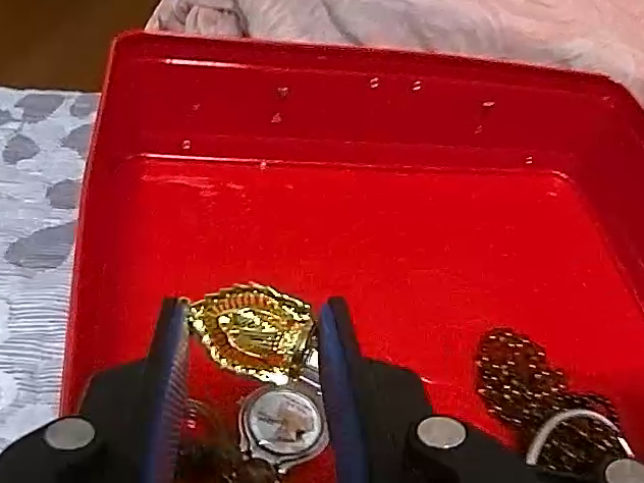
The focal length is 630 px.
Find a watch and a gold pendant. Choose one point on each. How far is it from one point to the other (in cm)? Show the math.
Watch: at (277, 423), depth ~ 18.7 cm
Gold pendant: at (249, 338), depth ~ 12.2 cm
Difference across the image ~ 5.0 cm
Depth difference = 18.7 - 12.2 = 6.5 cm
Straight-line distance = sqrt(difference across the image**2 + depth difference**2) = sqrt(5.0**2 + 6.5**2) = 8.2 cm
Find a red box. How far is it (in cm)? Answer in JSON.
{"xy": [395, 72], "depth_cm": 26.8}
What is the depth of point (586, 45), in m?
0.622
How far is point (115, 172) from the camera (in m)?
0.243
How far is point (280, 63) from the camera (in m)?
0.259
